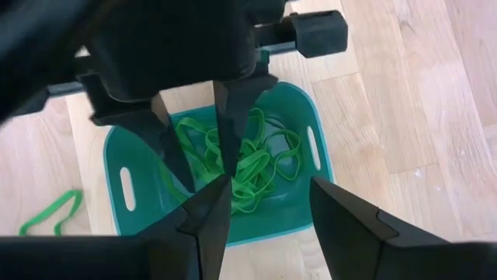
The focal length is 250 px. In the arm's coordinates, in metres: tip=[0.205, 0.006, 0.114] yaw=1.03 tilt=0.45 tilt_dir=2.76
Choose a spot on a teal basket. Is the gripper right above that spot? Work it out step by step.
Teal basket: at (280, 217)
Spot straight below the gripper: (272, 173)
Offset right in the image ≈ 0.006 m
Offset up in the image ≈ -0.033 m
Image right, in the arm's axes = (cos(yaw), sin(yaw)) = (cos(1.03), sin(1.03)) = (0.515, 0.857)
Image up, in the arm's axes = (-sin(yaw), cos(yaw)) = (-0.857, 0.515)
Move = offset right × image right + offset up × image up = 0.006 × (0.515, 0.857) + (-0.033) × (-0.857, 0.515) = (0.031, -0.012) m
Target = tip + move = (0.205, 0.006) + (0.031, -0.012) = (0.236, -0.006) m
Length of the move = √(0.031² + (-0.012)²) = 0.033 m
Lined up (within 0.02 m)? 0.033 ≥ 0.02, so no
